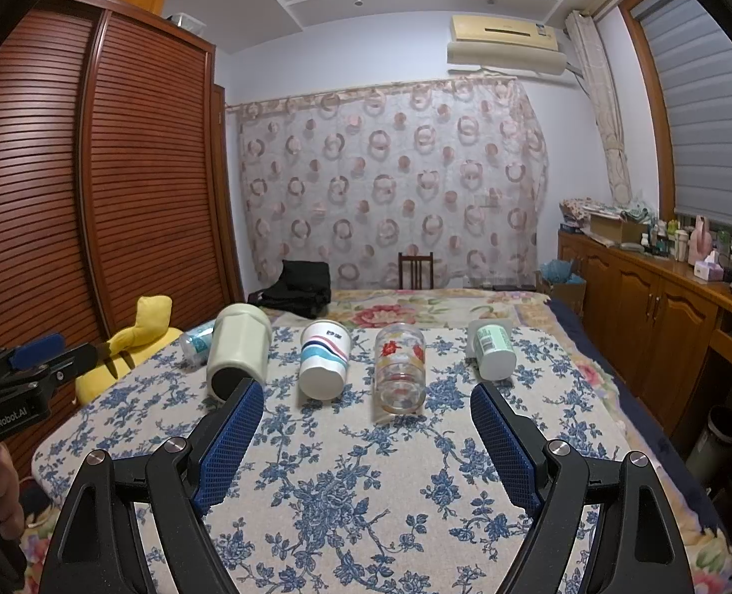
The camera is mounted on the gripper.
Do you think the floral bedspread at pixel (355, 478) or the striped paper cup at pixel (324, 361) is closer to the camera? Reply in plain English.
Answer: Of the striped paper cup at pixel (324, 361) and the floral bedspread at pixel (355, 478), the one nearer the lens is the floral bedspread.
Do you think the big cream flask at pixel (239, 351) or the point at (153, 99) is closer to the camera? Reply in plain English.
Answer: Of the point at (153, 99) and the big cream flask at pixel (239, 351), the one nearer the lens is the big cream flask at pixel (239, 351).
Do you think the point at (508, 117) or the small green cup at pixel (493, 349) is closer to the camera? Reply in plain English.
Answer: Of the small green cup at pixel (493, 349) and the point at (508, 117), the one nearer the lens is the small green cup at pixel (493, 349).
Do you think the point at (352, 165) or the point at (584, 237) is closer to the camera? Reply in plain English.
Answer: Of the point at (584, 237) and the point at (352, 165), the one nearer the lens is the point at (584, 237).
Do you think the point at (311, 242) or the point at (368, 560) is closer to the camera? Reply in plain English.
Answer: Of the point at (368, 560) and the point at (311, 242), the one nearer the lens is the point at (368, 560).
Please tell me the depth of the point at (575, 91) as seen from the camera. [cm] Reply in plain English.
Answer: The z-distance from the camera to the point at (575, 91) is 151.5 cm.
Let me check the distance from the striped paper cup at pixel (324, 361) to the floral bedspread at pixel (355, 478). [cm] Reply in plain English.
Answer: The 3D distance between the striped paper cup at pixel (324, 361) and the floral bedspread at pixel (355, 478) comes to 13.8 cm.
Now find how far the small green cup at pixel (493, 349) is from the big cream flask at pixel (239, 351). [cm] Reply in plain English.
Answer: The actual distance between the big cream flask at pixel (239, 351) and the small green cup at pixel (493, 349) is close to 28.9 cm.
